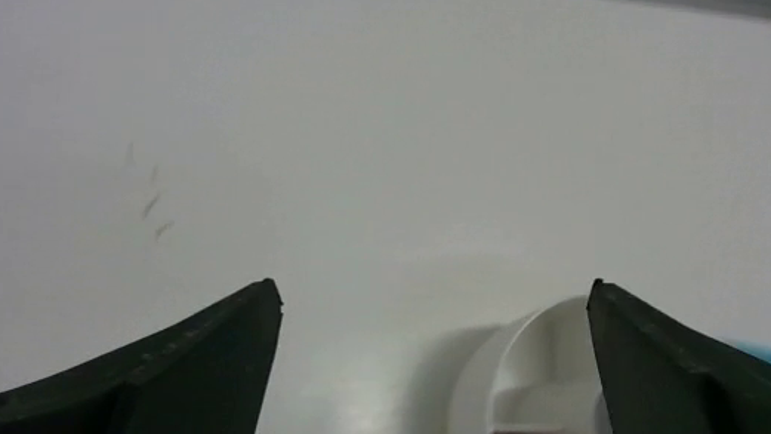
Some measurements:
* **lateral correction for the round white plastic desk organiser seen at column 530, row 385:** right
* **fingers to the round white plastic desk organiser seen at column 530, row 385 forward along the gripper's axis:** 7.6 centimeters
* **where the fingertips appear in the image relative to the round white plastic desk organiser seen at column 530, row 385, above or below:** above
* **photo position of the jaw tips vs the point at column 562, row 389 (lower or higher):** higher
